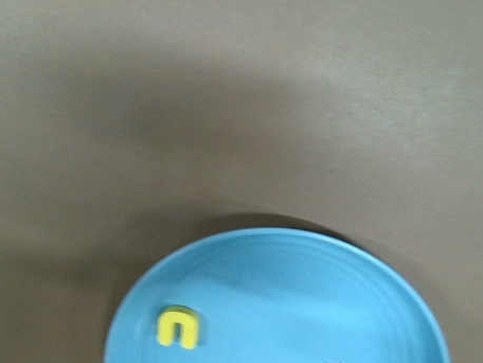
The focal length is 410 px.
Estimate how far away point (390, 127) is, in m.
0.213
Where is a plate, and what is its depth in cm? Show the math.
Position in the image: (321, 332)
Opposite edges: (105, 351), (447, 351)
Size in the image = 447 - 105 = 342 px
Real size ≈ 19.2 cm
Distance = focal length × real size / size in the image = 410 × 19.2 / 342 = 23.0 cm
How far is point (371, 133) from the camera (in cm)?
21.5
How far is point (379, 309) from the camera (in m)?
0.235
